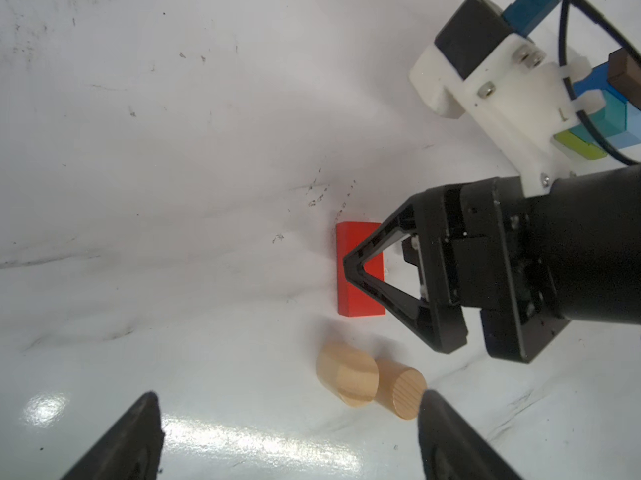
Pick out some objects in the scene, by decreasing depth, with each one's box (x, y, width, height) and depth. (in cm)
blue block: [573, 62, 55, 41], 31.6 cm
brown block: [376, 359, 51, 61], 21.1 cm

